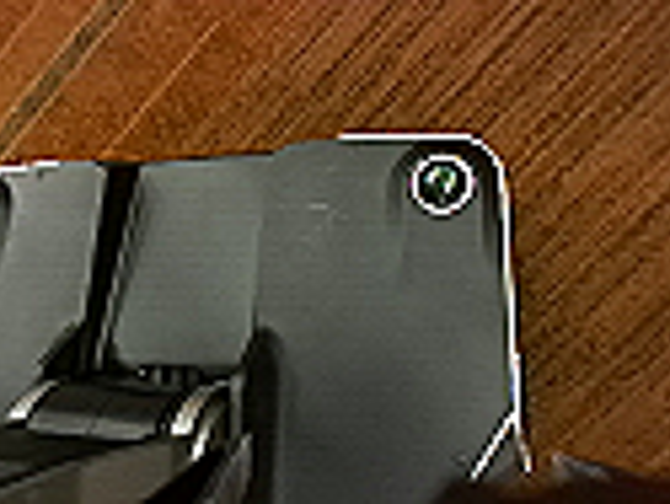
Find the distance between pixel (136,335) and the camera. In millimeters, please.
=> 506mm
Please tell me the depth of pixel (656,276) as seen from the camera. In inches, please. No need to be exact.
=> 26in
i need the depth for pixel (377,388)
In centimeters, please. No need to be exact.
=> 41cm
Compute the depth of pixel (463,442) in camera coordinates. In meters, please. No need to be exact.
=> 0.39m
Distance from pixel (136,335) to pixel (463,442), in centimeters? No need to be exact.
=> 34cm
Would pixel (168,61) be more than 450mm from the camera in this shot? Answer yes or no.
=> yes
